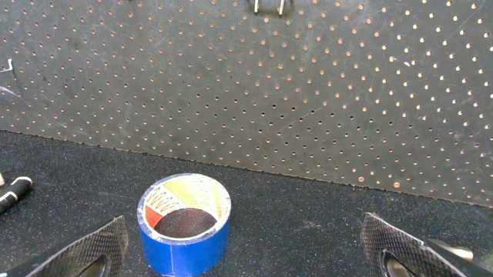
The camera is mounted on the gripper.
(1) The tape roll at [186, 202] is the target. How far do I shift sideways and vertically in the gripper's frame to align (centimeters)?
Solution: 7.3 cm left; 13.1 cm down
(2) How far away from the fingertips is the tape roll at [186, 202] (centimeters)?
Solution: Approximately 21.4 cm
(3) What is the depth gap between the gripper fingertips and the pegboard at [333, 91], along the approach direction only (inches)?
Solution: Approximately 9.4 in
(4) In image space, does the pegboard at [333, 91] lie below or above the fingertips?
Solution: Above
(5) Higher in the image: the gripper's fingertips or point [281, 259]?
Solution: The gripper's fingertips
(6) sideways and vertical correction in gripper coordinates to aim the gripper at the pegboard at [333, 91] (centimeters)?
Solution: 10.7 cm right; 2.3 cm down
